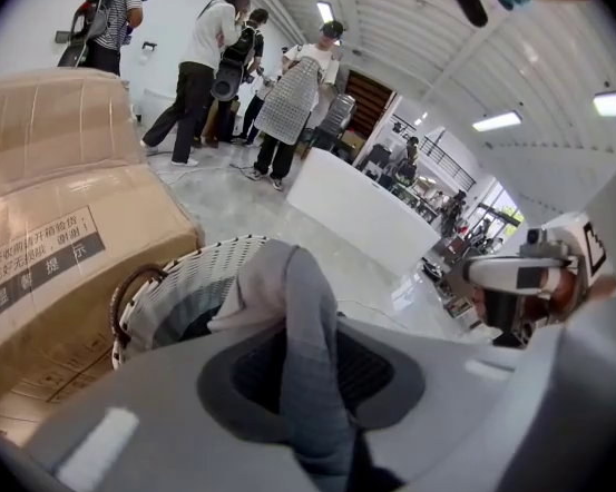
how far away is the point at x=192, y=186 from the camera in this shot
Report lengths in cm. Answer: 99.4
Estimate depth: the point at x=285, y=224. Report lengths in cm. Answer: 124.5
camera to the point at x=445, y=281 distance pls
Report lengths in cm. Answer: 191.5
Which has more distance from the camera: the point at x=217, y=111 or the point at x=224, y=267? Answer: point at x=217, y=111
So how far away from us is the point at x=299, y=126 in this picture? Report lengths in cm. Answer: 109.6
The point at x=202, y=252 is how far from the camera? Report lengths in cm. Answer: 27.0
